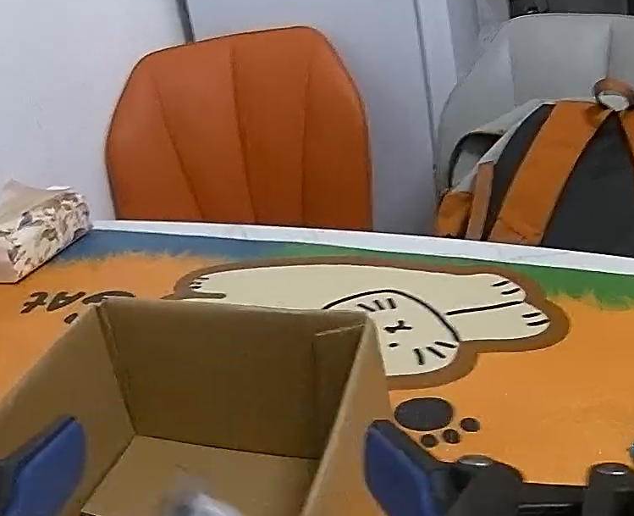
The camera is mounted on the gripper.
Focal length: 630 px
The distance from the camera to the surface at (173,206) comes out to 115.2 centimeters.
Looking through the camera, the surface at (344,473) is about 23.1 centimeters away.
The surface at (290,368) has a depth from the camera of 31.6 centimeters.
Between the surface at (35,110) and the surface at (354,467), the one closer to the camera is the surface at (354,467).
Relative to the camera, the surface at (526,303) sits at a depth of 47.2 centimeters.
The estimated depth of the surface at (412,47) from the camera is 110.2 centimeters.
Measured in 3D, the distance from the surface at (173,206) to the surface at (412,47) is 53.2 centimeters.
